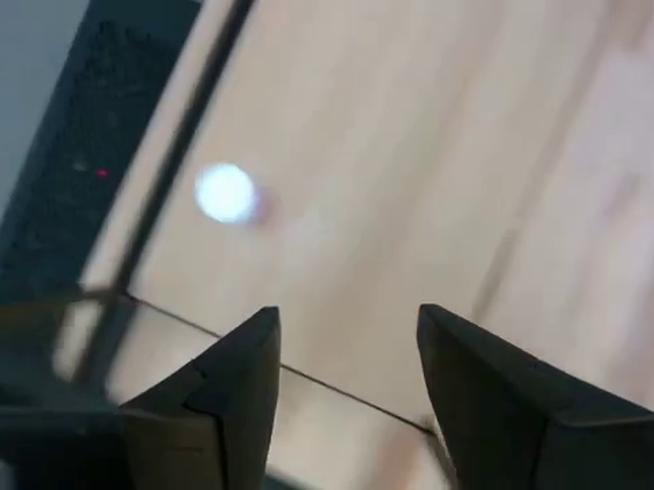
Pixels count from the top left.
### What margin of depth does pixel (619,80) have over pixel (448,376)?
roughly 23.2 centimetres

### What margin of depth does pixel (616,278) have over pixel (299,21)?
roughly 4.4 centimetres

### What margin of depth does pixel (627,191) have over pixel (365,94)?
roughly 4.6 centimetres

